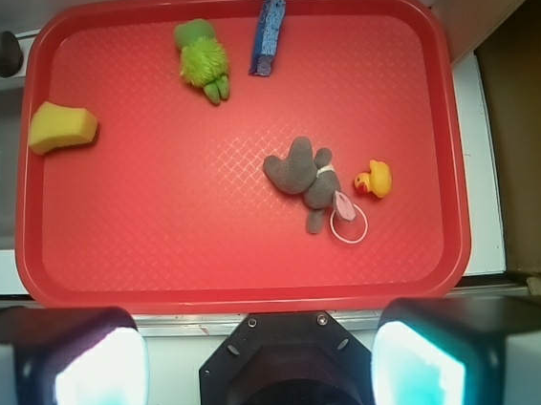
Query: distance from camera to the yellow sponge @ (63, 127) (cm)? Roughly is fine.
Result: ~28 centimetres.
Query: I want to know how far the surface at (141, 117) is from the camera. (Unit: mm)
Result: ~309 millimetres.
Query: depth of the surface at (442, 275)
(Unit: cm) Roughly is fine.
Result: ~29 centimetres.
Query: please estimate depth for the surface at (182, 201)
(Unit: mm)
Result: ~301 millimetres.
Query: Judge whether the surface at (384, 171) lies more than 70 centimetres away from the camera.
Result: No.
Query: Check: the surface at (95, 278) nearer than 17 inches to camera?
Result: Yes.
